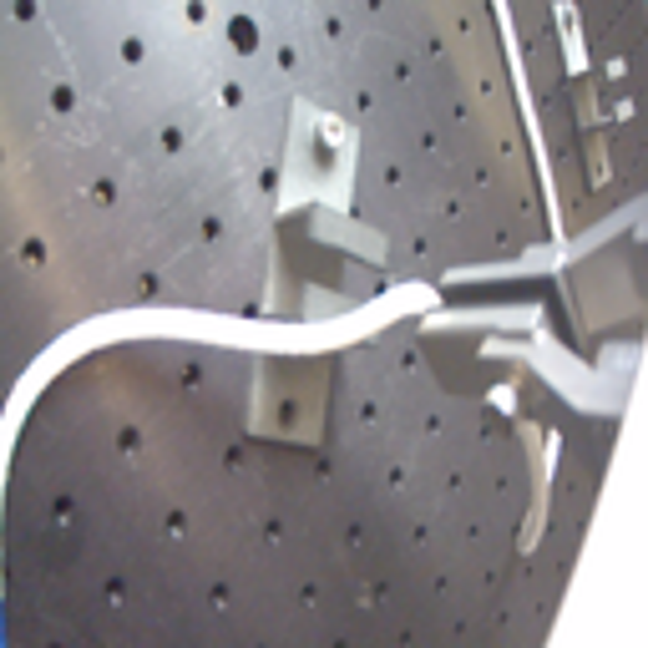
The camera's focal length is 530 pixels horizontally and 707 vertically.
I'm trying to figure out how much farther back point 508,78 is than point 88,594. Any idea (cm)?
11 centimetres
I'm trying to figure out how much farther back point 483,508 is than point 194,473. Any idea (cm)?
8 centimetres
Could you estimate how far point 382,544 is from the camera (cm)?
20 centimetres
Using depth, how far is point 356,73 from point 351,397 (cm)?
9 centimetres
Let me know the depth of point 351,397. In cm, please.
19 centimetres
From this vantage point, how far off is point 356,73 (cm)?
19 centimetres
